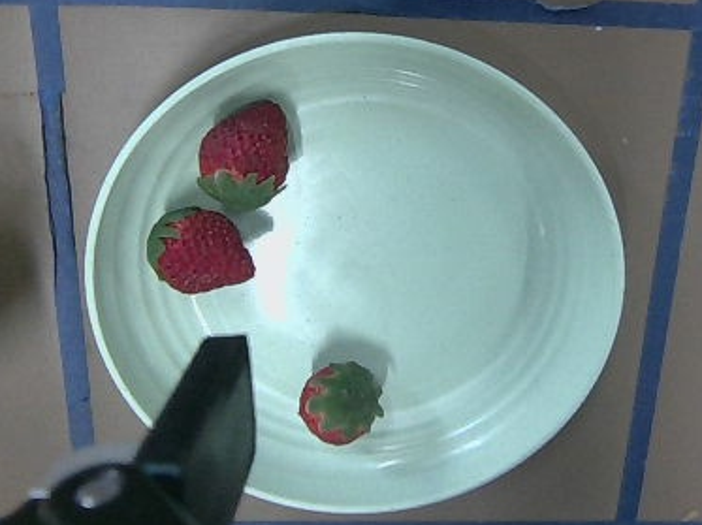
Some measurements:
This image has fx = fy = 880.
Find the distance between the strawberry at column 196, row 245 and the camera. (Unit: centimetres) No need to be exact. 31 centimetres
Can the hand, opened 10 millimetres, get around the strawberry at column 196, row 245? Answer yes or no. no
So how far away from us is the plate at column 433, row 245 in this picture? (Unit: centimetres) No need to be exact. 34 centimetres
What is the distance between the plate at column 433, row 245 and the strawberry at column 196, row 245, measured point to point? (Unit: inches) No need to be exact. 3 inches
